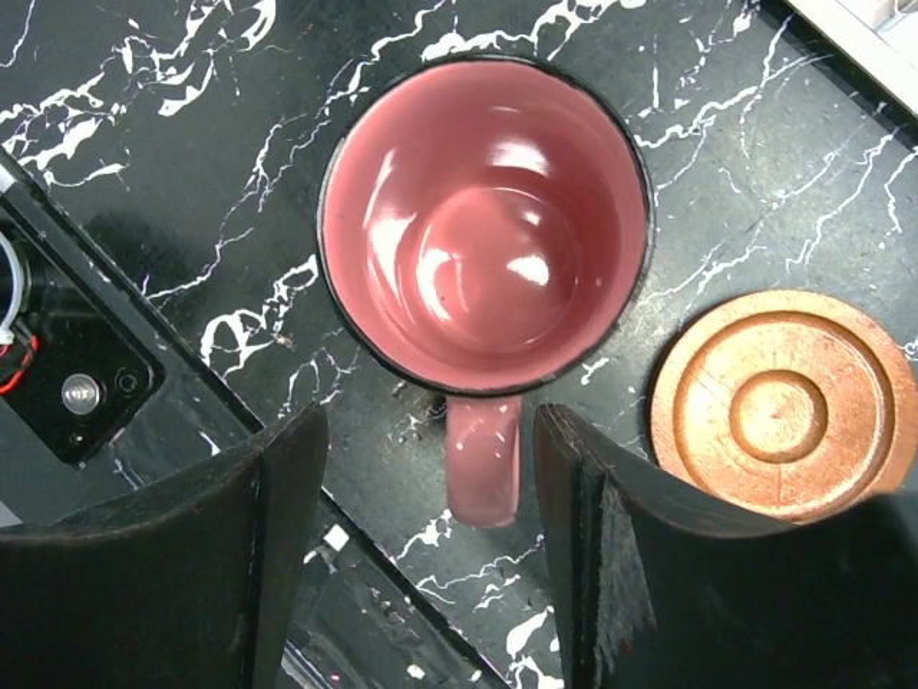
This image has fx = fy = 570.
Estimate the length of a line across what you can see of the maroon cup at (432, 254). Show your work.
True size ≈ 8.1 cm
Opposite edges: (322, 195), (600, 344)
Size in the image = √((600 - 322)² + (344 - 195)²) = 315 px
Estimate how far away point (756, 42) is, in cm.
24.2
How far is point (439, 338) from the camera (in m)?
0.173
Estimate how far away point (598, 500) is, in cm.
8.7
